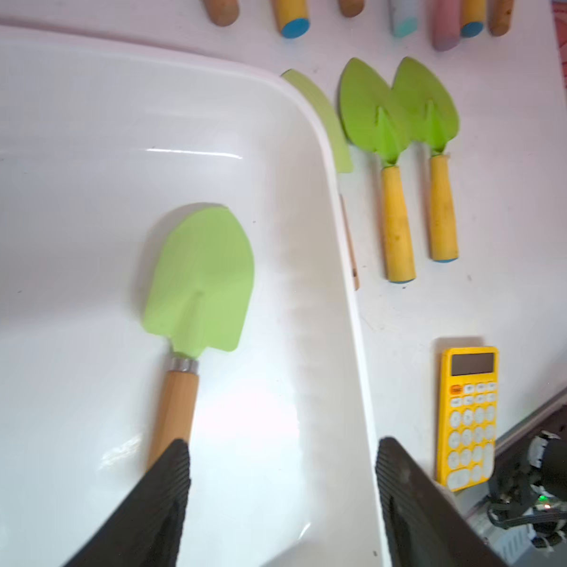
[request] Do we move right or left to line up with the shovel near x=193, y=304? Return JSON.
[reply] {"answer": "left"}
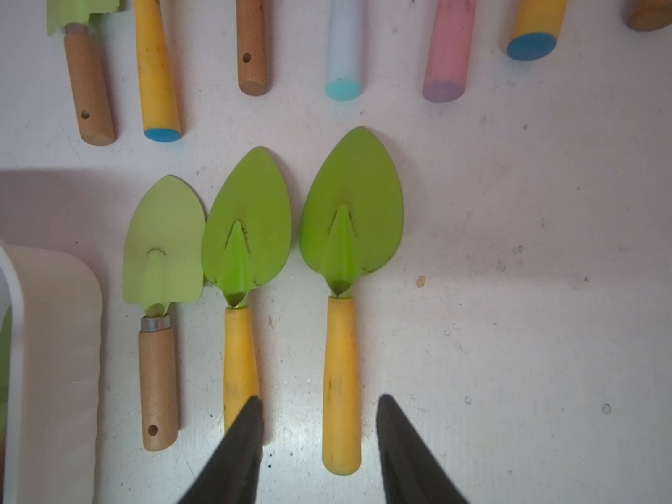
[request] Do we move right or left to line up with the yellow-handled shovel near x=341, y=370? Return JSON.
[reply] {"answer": "right"}
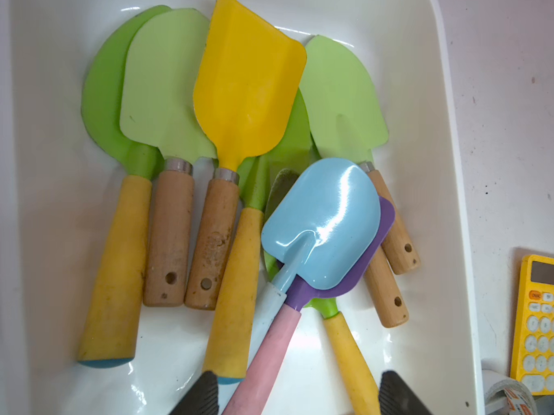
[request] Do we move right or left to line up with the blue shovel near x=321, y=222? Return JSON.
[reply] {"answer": "right"}
